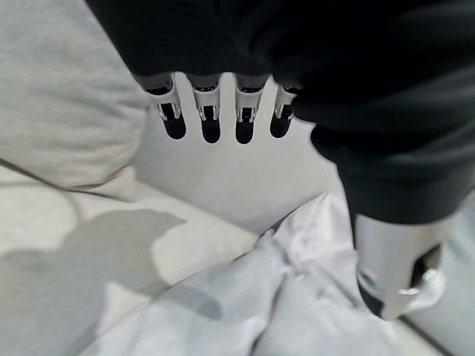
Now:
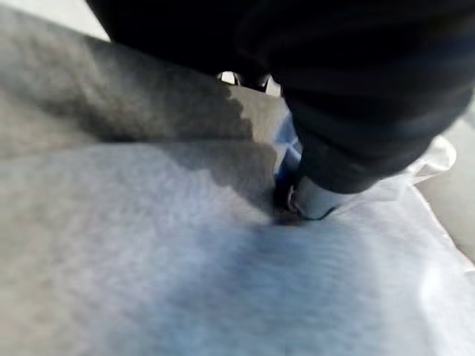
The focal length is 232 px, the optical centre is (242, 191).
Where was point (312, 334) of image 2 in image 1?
out of view
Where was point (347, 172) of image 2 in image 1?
on the gripper
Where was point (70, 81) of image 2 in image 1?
out of view
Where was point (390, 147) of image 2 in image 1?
on the gripper
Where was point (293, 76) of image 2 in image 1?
on the gripper
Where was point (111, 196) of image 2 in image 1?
out of view
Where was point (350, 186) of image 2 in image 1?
on the gripper
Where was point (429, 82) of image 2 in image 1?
on the gripper
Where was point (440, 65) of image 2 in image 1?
on the gripper
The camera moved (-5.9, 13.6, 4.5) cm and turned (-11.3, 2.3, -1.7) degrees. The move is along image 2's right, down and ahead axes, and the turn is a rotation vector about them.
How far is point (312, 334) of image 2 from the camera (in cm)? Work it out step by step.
Match in image 1: out of view, so can't triangulate
Depth ≈ 6.3 cm
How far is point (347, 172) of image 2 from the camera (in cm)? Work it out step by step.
Match in image 1: it moves with the camera, so can't triangulate
Depth ≈ 7.0 cm
